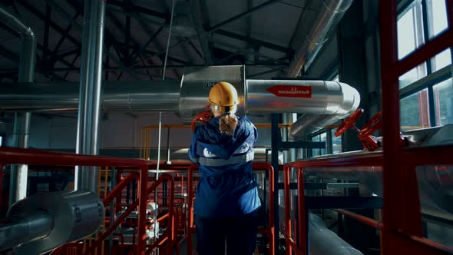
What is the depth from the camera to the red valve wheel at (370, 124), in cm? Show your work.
Edge pixels: (381, 111), (360, 132)
Physical span across the view ≈ 18.9 cm
Apparent span = √((381 - 360)² + (132 - 111)²) = 30 px
Focal length ≈ 310 px
Depth = focal length · physical span / apparent span = 310 · 18.9 / 30 = 195.3 cm
